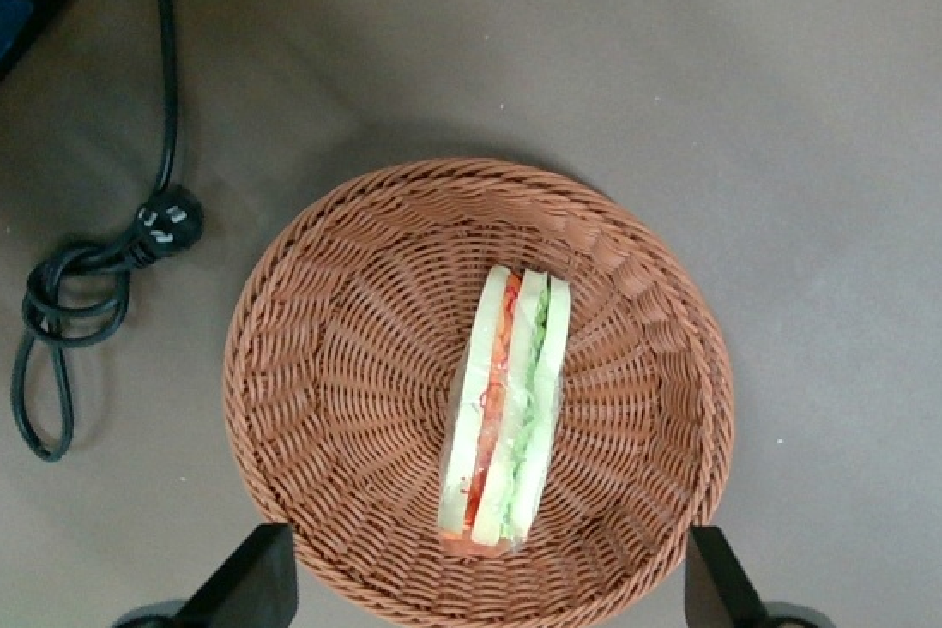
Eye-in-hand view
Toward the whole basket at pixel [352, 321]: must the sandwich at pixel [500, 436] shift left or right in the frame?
left
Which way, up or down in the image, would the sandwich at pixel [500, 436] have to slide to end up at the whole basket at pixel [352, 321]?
up
